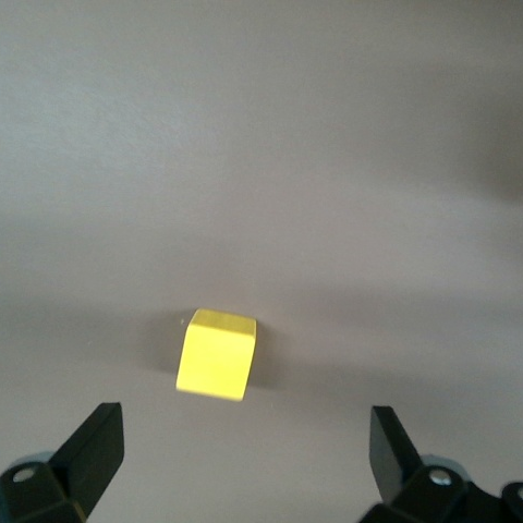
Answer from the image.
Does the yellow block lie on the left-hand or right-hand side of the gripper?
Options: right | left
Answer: left
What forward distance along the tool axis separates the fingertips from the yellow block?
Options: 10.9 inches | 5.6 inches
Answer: 5.6 inches
